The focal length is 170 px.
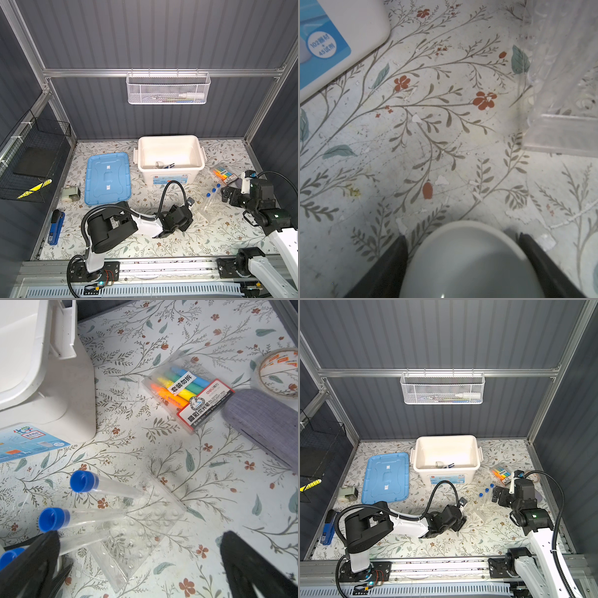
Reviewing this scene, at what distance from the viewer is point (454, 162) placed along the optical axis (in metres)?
0.120

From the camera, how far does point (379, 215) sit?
0.379ft

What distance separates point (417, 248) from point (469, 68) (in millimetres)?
137

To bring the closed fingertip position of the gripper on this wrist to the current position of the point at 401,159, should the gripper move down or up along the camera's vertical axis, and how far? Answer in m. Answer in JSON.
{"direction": "up", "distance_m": 0.044}

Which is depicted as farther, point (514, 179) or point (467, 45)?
point (467, 45)

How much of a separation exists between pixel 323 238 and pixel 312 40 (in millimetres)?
130

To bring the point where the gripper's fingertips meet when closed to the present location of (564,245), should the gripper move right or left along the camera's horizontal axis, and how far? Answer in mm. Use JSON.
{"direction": "right", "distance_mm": 60}

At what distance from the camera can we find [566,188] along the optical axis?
0.103 m

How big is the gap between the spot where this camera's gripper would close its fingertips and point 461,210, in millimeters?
20

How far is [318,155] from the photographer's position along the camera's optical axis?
0.456 ft

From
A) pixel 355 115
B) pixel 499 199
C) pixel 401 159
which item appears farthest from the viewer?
pixel 355 115

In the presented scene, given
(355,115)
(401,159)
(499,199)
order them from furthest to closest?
1. (355,115)
2. (401,159)
3. (499,199)

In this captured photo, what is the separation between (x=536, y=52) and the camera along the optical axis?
0.471 ft

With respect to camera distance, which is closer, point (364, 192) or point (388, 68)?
point (364, 192)

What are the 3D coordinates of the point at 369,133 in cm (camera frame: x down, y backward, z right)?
(-1.2, -14.0, -6.3)

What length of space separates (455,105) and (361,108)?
0.081 m

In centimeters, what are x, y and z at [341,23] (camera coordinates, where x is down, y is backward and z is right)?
(-9.0, -13.5, -8.2)

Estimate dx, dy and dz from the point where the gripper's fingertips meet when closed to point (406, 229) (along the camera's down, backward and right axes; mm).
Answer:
(-3, -16, -34)

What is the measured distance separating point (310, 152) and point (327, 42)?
80 millimetres

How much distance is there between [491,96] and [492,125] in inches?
0.99

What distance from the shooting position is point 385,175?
0.125 metres

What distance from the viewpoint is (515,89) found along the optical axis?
13.4 cm

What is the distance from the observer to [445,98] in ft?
0.464

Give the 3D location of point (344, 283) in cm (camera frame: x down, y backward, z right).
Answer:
(7.5, -10.4, -6.1)

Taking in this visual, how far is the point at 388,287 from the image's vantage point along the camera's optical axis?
0.251 feet

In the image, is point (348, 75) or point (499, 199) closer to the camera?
point (499, 199)

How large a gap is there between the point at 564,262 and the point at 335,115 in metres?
0.195
